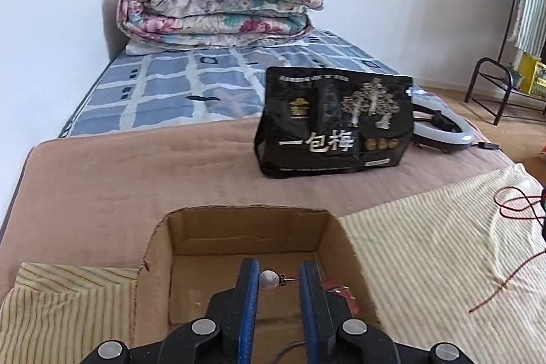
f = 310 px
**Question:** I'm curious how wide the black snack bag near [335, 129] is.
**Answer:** 0.148 m

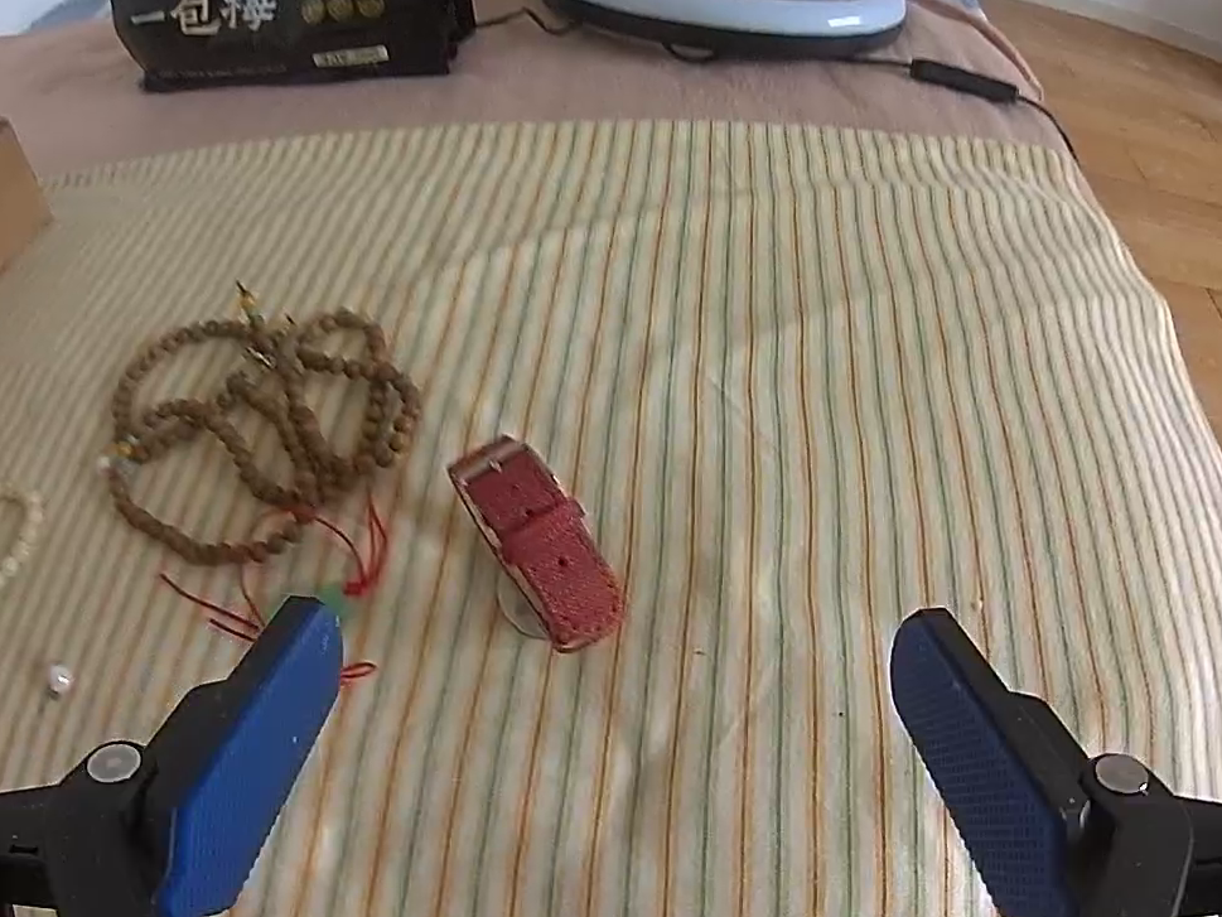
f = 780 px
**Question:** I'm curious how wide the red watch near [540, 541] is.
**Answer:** 0.022 m

